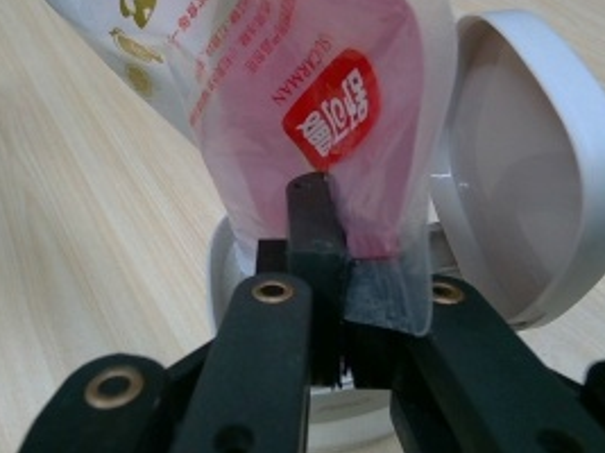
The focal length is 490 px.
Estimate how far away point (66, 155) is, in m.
0.358
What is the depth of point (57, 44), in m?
0.445
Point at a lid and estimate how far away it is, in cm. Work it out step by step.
Pixel: (535, 164)
Edges: (469, 16), (581, 296)
Size in the image = √((581 - 469)² + (296 - 16)²) = 302 px
Actual size ≈ 7.4 cm
Distance from the camera = focal length · actual size / size in the image = 490 · 7.4 / 302 = 12.0 cm
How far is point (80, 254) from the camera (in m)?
0.304
